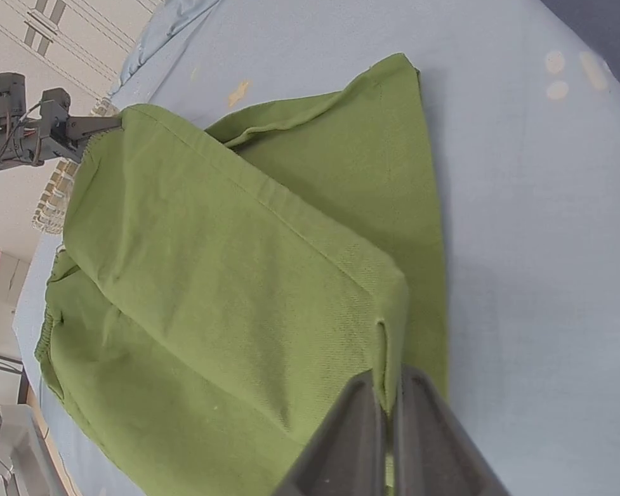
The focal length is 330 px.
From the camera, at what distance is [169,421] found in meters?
0.17

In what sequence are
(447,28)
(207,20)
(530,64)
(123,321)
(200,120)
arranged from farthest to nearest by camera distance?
(207,20), (200,120), (123,321), (447,28), (530,64)

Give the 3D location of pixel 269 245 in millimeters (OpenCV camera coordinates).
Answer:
(-19, -1, 158)

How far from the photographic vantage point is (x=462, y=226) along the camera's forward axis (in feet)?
0.39

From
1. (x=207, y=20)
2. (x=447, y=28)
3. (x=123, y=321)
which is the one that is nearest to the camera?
(x=447, y=28)

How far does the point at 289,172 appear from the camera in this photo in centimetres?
18.4

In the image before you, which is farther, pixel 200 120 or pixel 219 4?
pixel 219 4

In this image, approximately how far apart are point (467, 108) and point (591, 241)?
85mm

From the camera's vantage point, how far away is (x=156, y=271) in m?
0.20

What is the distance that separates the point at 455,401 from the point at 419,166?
9.5 cm

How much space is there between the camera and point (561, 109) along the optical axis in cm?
10.3

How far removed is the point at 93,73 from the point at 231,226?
8.119 feet

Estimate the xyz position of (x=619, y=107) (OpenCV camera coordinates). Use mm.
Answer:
(121, -54, 86)

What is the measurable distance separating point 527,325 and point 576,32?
140 mm

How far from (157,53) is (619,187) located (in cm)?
112.2

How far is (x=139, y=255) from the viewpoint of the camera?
22.1cm

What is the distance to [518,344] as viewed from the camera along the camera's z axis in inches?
3.68

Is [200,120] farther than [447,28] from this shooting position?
Yes

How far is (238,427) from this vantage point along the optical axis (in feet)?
0.49

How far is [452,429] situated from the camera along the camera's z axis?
0.201 feet

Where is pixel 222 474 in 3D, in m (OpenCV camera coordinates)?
(-0.044, 0.104, 0.139)

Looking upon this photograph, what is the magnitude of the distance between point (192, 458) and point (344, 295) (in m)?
0.12

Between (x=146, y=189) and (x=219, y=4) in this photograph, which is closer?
(x=146, y=189)
